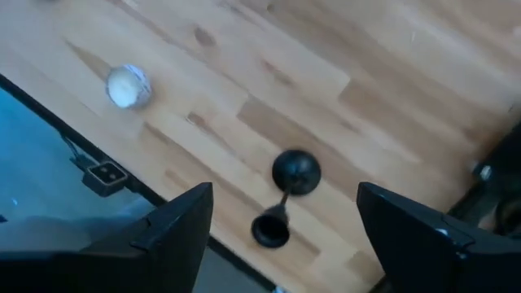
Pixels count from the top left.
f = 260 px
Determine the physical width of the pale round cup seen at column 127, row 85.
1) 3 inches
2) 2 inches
1
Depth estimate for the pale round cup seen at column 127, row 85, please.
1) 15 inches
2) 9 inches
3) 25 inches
1
